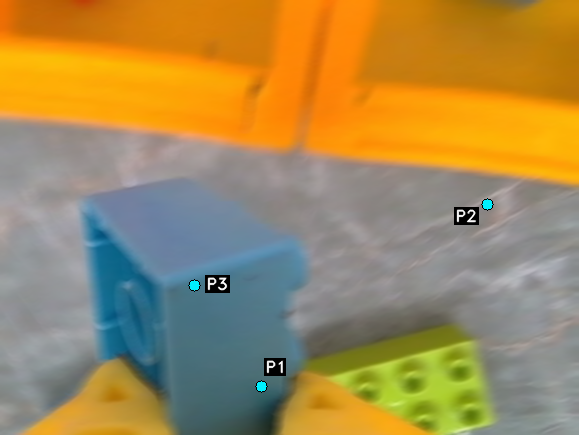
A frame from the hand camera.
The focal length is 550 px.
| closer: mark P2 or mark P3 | mark P3 |
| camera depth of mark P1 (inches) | 3.1 |
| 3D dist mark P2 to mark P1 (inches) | 6.1 |
